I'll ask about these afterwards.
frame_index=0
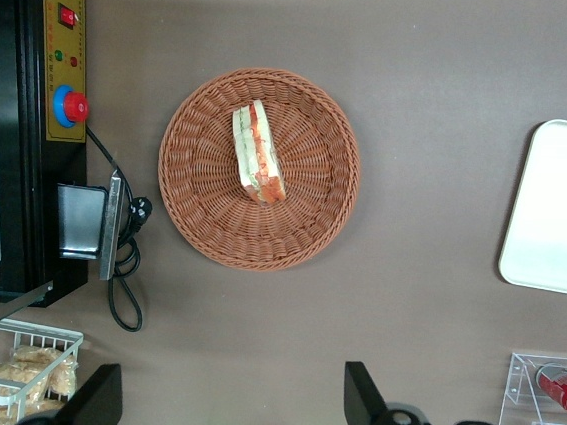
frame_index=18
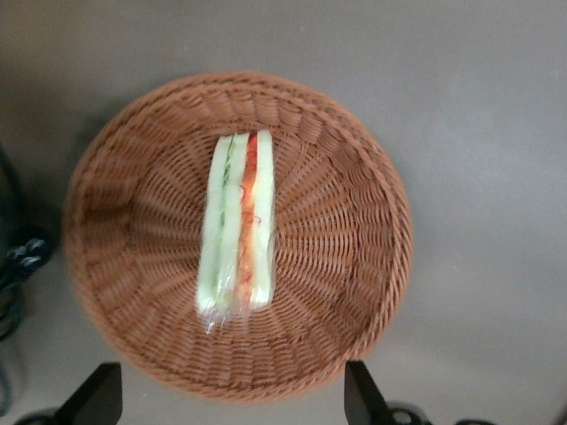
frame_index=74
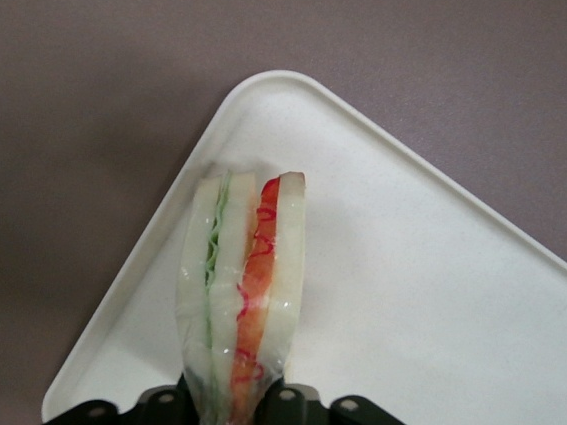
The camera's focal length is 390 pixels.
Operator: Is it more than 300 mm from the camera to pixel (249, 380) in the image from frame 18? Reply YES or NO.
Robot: YES.
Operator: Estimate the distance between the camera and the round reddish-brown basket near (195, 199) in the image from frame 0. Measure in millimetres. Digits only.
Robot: 597
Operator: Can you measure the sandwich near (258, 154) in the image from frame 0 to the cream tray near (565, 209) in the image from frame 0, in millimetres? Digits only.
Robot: 487
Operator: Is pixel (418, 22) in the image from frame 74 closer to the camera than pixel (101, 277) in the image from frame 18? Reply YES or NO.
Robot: YES.
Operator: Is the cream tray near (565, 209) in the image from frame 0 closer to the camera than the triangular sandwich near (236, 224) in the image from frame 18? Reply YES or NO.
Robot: NO.
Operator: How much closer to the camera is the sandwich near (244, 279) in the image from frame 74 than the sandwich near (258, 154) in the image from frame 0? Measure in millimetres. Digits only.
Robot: 363
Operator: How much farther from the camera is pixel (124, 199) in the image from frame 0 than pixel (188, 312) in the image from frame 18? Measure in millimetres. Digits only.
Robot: 230
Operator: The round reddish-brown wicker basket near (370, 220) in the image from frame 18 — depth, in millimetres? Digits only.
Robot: 341
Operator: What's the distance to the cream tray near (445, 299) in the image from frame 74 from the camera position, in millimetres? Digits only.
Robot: 221
